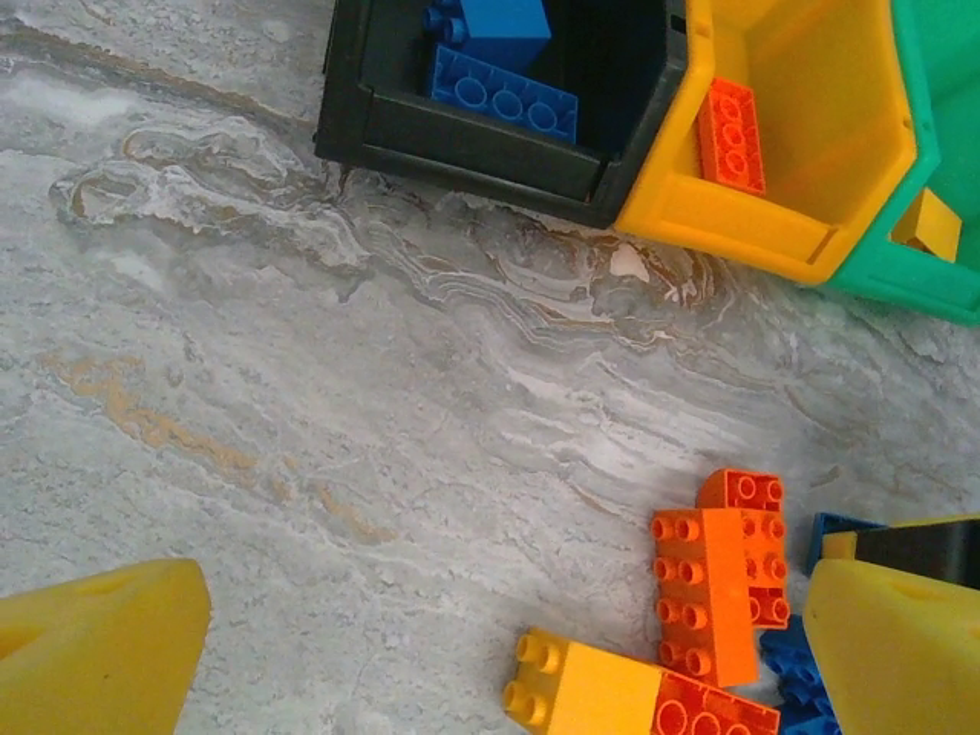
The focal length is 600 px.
Answer up or down. In the frame, which way is the legos at x=705, y=590 from the containers at x=720, y=227?
Answer:
Down
As pictured, are the gripper fingers to the right or the left of the containers at x=720, y=227?
Answer:
Left
Is the gripper currently left of the legos at x=705, y=590?
Answer:
Yes
